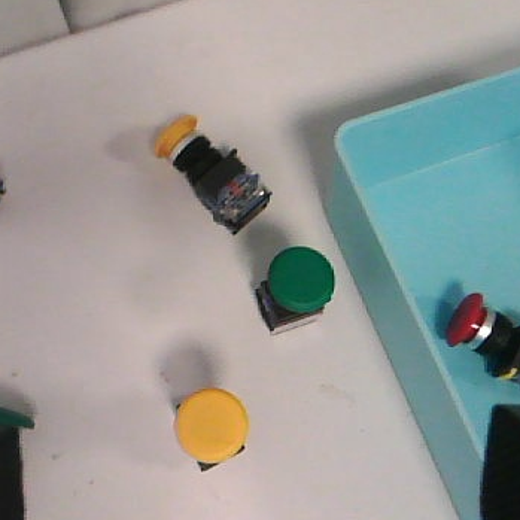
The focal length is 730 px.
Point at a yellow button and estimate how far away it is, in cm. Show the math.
Pixel: (212, 416)
Opposite edges: (212, 388), (212, 462)
Apparent span = 462 − 388 = 74 px
True span ≈ 3.7 cm
Distance from the camera = focal length × true span / apparent span = 730 × 3.7 / 74 = 36.5 cm
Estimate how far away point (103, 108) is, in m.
0.51
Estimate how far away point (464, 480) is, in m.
0.40
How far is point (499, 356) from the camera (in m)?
0.45
